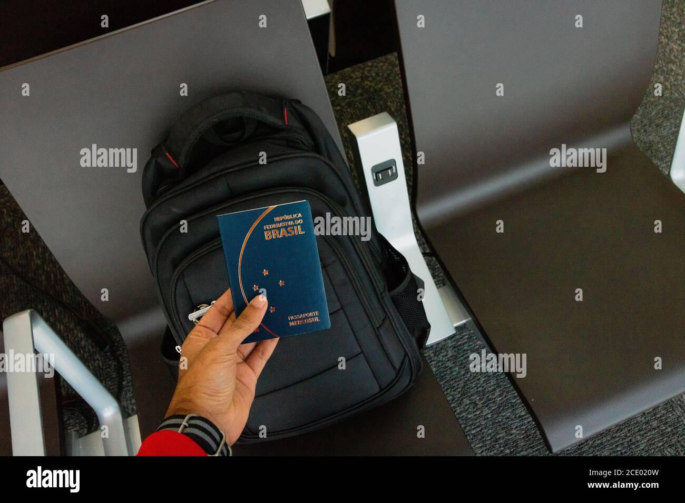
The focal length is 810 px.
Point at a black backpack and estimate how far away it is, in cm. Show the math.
Location: (349, 262)
Edge pixels: (189, 109), (376, 404)
Apparent size = √((376 - 189)² + (404 - 109)²) = 349 px
Physical size ≈ 39.1 cm
Distance from the camera = focal length · physical size / apparent size = 810 · 39.1 / 349 = 90.7 cm
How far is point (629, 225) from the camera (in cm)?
104.4
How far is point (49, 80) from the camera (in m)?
0.89
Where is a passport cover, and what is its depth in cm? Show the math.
Location: (275, 268)
Edge pixels: (256, 209), (299, 333)
Apparent size = √((299 - 256)² + (333 - 209)²) = 131 px
Physical size ≈ 13.3 cm
Distance from the camera = focal length · physical size / apparent size = 810 · 13.3 / 131 = 82.2 cm
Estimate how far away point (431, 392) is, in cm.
96.1
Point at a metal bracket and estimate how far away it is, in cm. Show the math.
Location: (397, 208)
Edge pixels: (365, 120), (440, 339)
Apparent size = √((440 - 365)² + (339 - 120)²) = 231 px
Physical size ≈ 29.5 cm
Distance from the camera = focal length · physical size / apparent size = 810 · 29.5 / 231 = 103.4 cm
